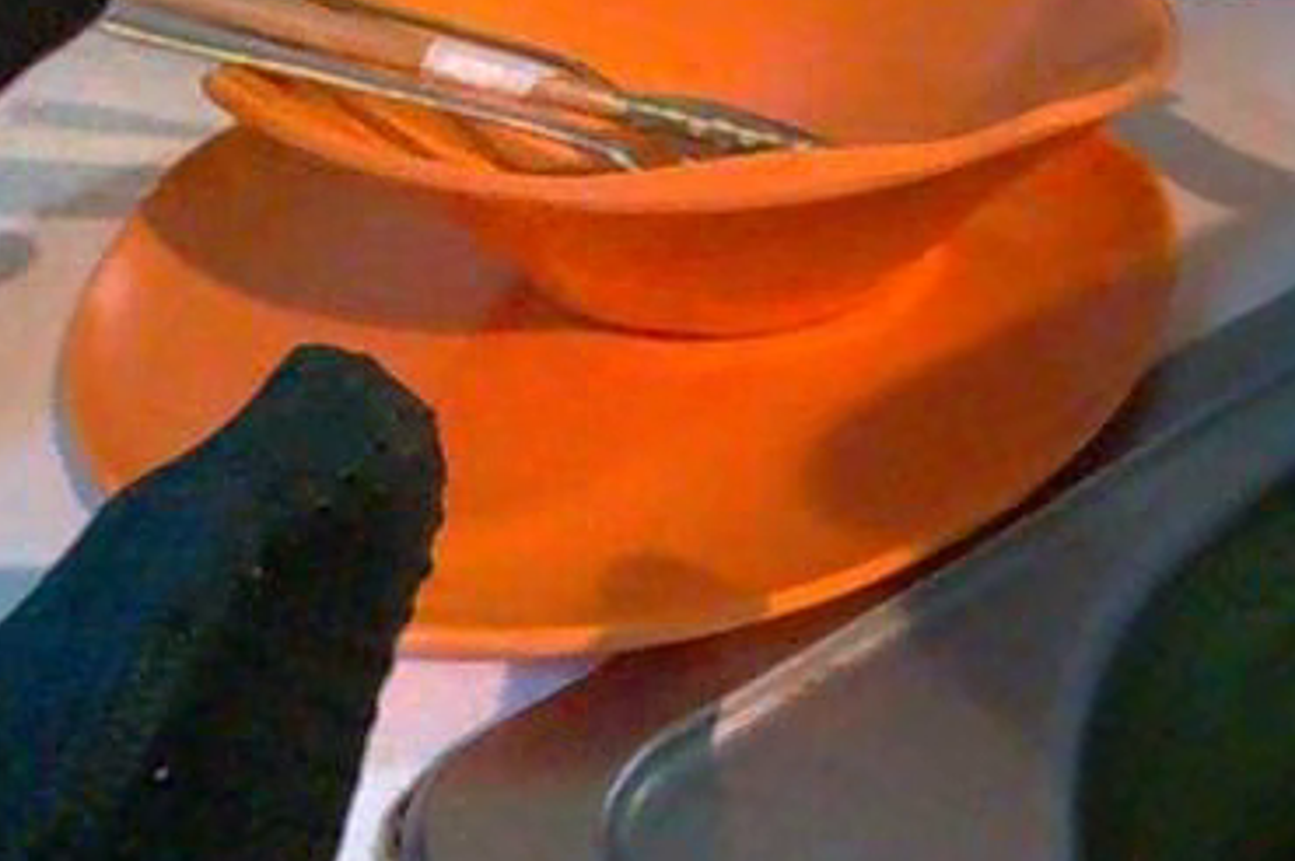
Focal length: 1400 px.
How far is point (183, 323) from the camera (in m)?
0.28
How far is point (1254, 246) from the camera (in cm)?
33.1
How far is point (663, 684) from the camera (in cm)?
20.8
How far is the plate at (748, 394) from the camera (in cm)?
25.5
